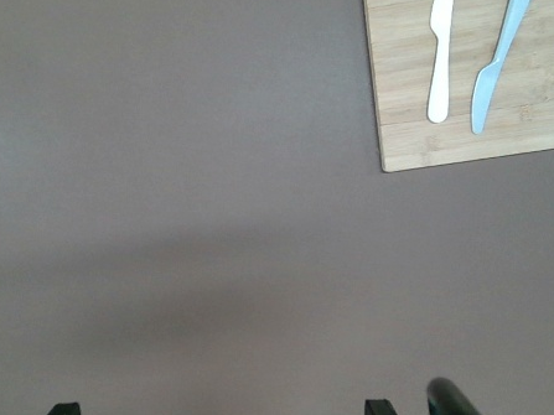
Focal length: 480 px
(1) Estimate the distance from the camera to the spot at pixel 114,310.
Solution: Looks like 61.2 cm.
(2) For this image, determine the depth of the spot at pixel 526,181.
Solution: It's 59.1 cm away.
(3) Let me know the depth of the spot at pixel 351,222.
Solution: I'd say 59.8 cm.
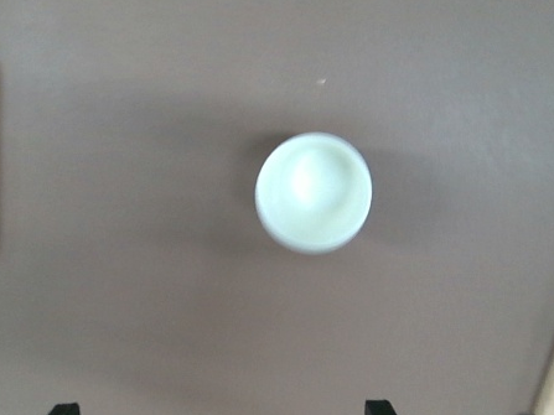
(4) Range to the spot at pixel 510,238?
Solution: Depth: 38.3 cm.
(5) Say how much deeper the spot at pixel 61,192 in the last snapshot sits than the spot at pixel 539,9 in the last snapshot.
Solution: I'd say 8.5 cm.
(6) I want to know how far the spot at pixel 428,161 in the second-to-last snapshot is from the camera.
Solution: Roughly 57.8 cm from the viewpoint.
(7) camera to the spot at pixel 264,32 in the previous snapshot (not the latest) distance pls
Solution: 57.4 cm or so.
